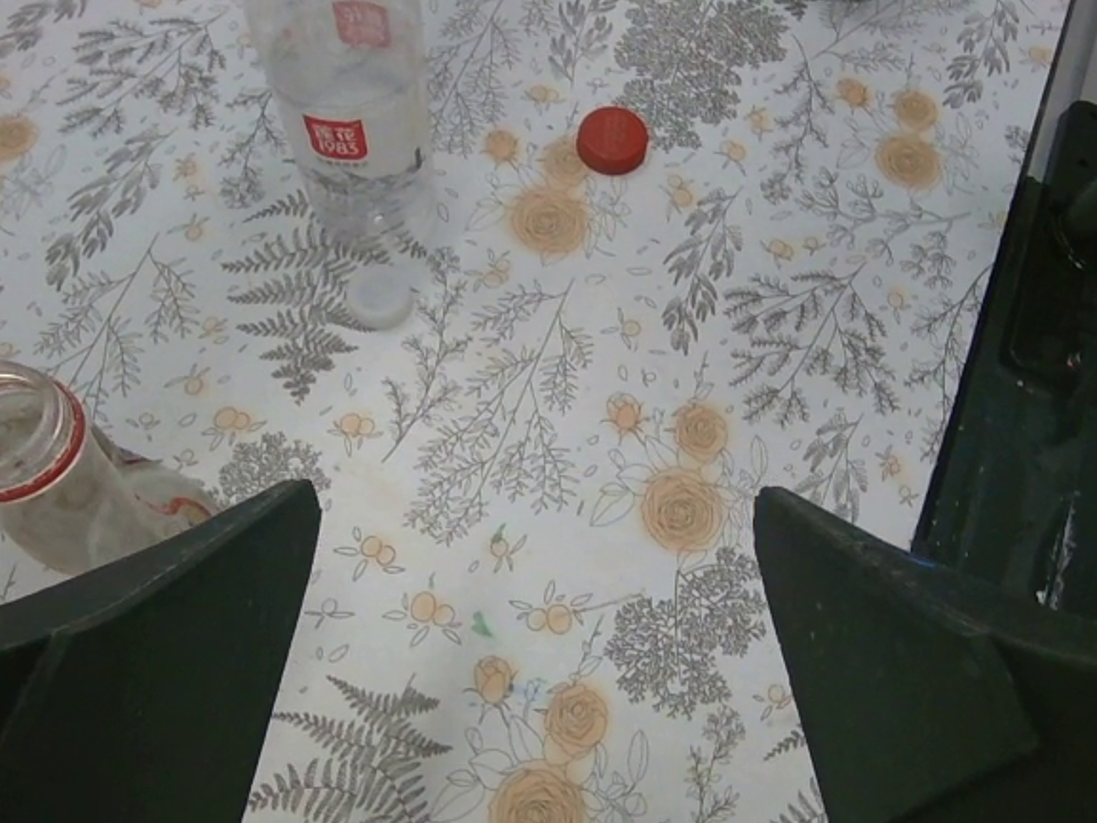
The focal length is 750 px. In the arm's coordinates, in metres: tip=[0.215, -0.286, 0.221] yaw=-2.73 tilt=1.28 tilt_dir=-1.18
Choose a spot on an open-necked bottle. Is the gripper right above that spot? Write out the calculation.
Open-necked bottle: pixel (23, 464)
Going straight down, the gripper lands at: (504, 626)
Gap right in the image ≈ -0.140 m
Gap up in the image ≈ 0.024 m
Image right, in the arm's axes = (cos(yaw), sin(yaw)) = (cos(-2.73), sin(-2.73)) = (-0.916, -0.400)
Image up, in the arm's axes = (-sin(yaw), cos(yaw)) = (0.400, -0.916)
Move = gap right * image right + gap up * image up = -0.140 * (-0.916, -0.400) + 0.024 * (0.400, -0.916) = (0.138, 0.034) m
Goal = tip + move = (0.215, -0.286) + (0.138, 0.034) = (0.353, -0.252) m
Length of the move = sqrt(0.138^2 + 0.034^2) = 0.142 m
Lined up (within 0.02 m)? 0.142 >= 0.02, so no
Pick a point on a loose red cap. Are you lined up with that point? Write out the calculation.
Loose red cap: pixel (613, 139)
Going straight down, the gripper lands at: (504, 626)
Gap right in the image ≈ 0.053 m
Gap up in the image ≈ 0.262 m
Image right, in the arm's axes = (cos(yaw), sin(yaw)) = (cos(-2.73), sin(-2.73)) = (-0.916, -0.400)
Image up, in the arm's axes = (-sin(yaw), cos(yaw)) = (0.400, -0.916)
Move = gap right * image right + gap up * image up = 0.053 * (-0.916, -0.400) + 0.262 * (0.400, -0.916) = (0.056, -0.261) m
Goal = tip + move = (0.215, -0.286) + (0.056, -0.261) = (0.271, -0.547) m
Length of the move = sqrt(0.056^2 + (-0.261)^2) = 0.267 m
Lined up (within 0.02 m)? 0.267 >= 0.02, so no
